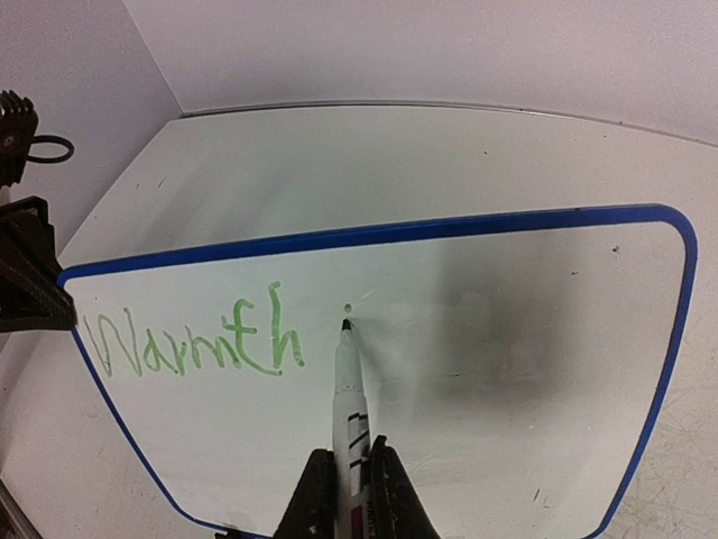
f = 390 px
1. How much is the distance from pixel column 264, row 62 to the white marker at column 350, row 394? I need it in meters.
0.657 meters
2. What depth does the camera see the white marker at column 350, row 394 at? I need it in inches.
4.3 inches
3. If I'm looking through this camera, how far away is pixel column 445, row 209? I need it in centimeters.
39.3 centimeters
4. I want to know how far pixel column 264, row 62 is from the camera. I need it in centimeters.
60.3 centimeters
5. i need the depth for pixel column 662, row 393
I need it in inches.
4.9 inches
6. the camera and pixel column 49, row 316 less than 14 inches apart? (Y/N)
Y
